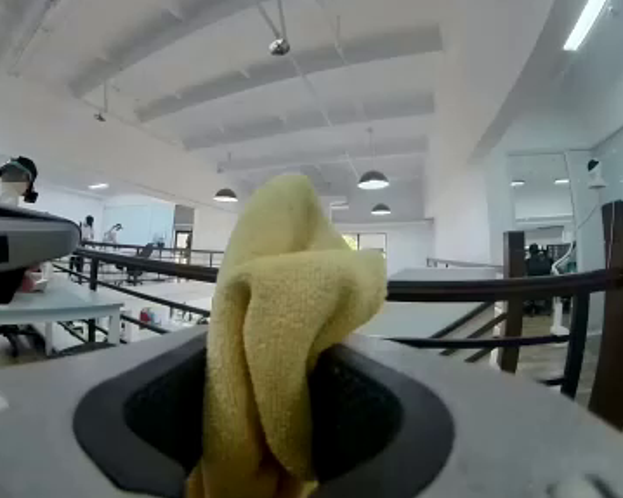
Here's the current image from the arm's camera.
Q1. Which would the camera see as farther away: point column 91, row 18 or point column 219, row 111? Format: JSON
A1. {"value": "point column 219, row 111"}

Q2. Checking: how far is point column 481, row 150 from my camera right now in meters? Format: JSON
A2. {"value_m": 2.45}

Q3. What's the depth to point column 243, row 35 in meters? Format: JSON
A3. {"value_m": 2.45}

